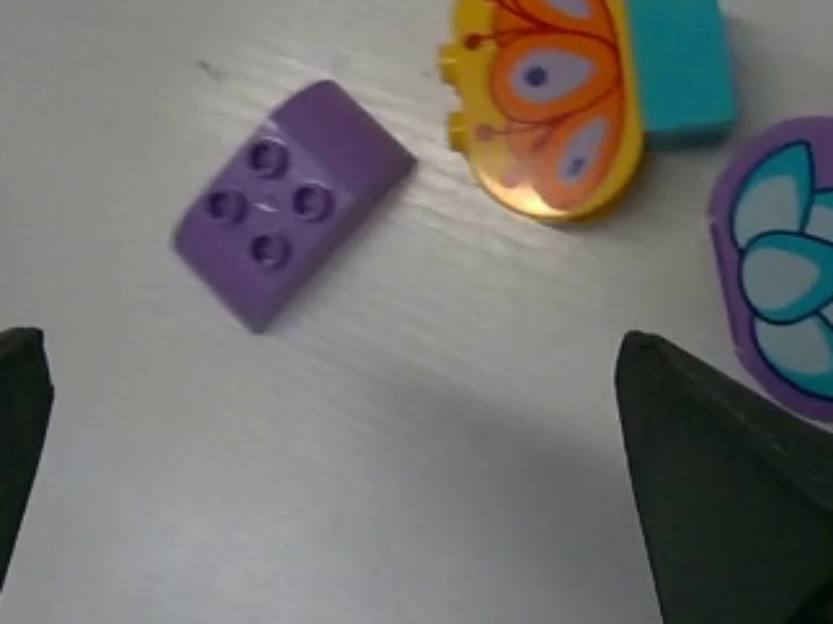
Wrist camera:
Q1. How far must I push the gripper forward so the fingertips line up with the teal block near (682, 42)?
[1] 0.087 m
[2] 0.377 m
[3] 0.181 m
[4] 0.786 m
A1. 1

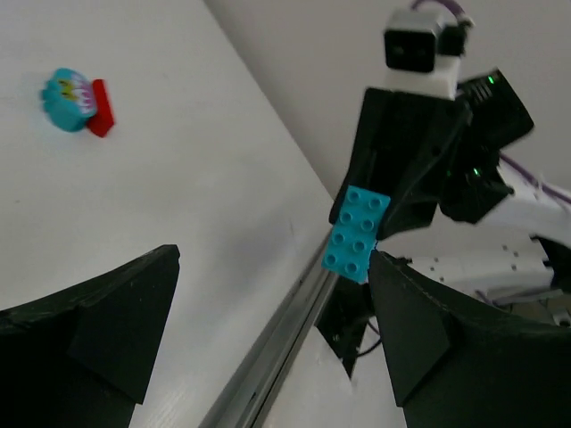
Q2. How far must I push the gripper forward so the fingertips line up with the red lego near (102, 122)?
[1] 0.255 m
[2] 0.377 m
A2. 1

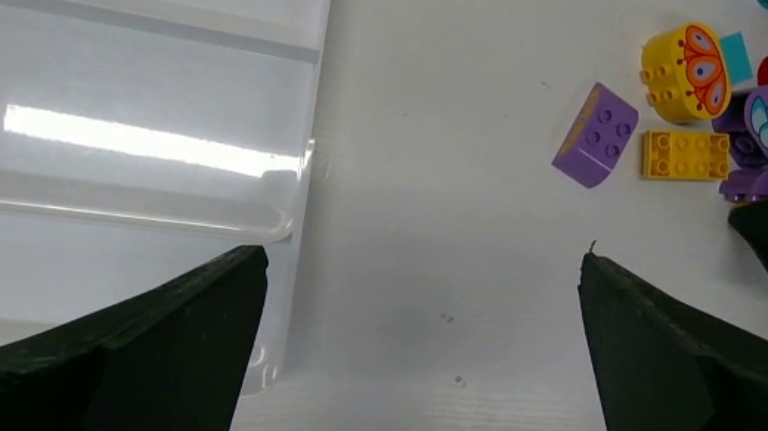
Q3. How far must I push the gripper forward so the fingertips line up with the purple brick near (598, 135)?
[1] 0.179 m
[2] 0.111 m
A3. 1

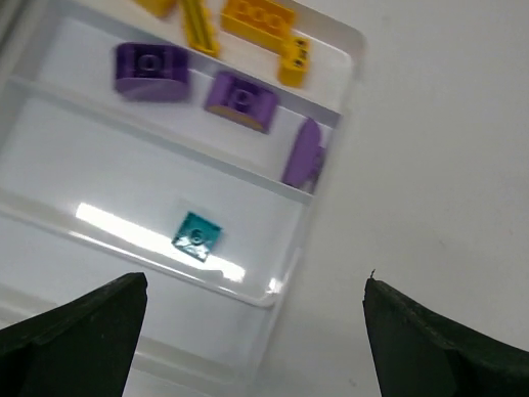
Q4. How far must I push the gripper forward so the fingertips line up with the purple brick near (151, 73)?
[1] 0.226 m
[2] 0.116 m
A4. 1

